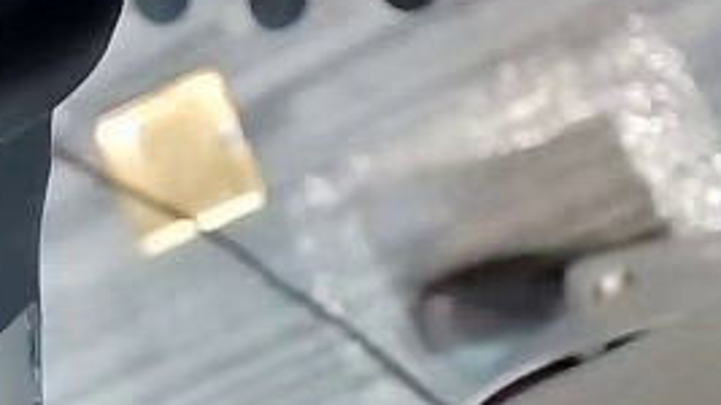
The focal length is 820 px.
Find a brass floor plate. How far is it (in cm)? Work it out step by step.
Pixel: (171, 144)
Edges: (151, 94), (210, 227)
Apparent size = √((210 - 151)² + (227 - 94)²) = 145 px
Real size ≈ 12.5 cm
Depth = focal length · real size / apparent size = 820 · 12.5 / 145 = 70.7 cm
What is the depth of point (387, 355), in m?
0.634
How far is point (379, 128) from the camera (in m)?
0.649
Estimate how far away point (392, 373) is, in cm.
62.8
